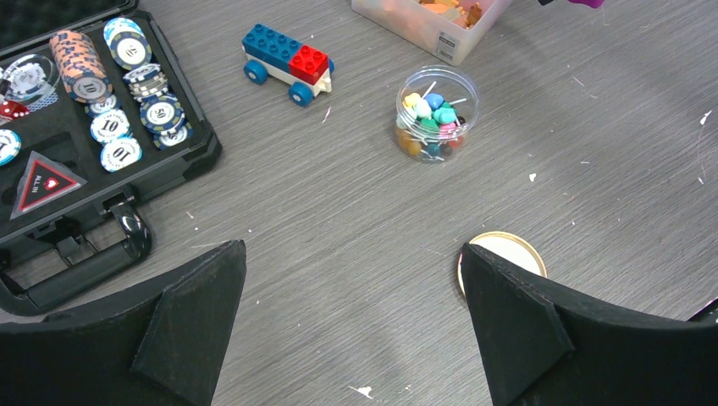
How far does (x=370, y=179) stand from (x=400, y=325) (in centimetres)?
15.3

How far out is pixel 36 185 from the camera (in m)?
0.34

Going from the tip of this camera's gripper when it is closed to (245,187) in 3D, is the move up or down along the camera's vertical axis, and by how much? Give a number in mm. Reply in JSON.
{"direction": "up", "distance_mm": 37}

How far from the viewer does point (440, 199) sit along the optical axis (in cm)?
38.9

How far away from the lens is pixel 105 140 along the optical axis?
0.36 metres

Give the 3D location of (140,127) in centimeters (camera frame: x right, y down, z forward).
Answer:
(-21.8, -7.8, 36.2)

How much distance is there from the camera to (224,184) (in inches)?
15.49

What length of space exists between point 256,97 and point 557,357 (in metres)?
0.42

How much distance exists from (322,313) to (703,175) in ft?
1.45

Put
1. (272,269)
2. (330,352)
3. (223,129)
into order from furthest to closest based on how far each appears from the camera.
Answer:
1. (223,129)
2. (272,269)
3. (330,352)

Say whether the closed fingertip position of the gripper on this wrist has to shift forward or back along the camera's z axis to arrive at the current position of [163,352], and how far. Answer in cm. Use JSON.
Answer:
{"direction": "back", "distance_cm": 6.2}

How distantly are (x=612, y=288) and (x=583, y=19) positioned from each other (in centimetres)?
35.8

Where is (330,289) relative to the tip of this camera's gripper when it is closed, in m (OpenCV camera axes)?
(-0.025, 0.064, 0.205)

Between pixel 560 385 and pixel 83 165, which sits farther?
pixel 83 165

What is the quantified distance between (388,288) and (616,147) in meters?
0.31

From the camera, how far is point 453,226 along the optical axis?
37.9cm

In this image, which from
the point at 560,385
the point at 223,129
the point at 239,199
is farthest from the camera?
the point at 223,129

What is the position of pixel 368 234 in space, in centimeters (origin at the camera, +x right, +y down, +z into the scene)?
(1.0, 3.0, 37.5)

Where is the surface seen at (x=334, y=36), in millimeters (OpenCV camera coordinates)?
(-31, -218, 470)

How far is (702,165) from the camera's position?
0.41 metres

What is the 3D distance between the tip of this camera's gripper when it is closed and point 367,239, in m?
0.22

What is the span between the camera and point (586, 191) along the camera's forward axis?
39.3 centimetres

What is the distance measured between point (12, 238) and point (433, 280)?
14.95 inches

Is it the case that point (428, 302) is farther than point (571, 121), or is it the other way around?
point (571, 121)

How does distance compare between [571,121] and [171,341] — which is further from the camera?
[571,121]

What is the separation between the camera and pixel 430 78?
0.40 m

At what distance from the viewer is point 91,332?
63 mm
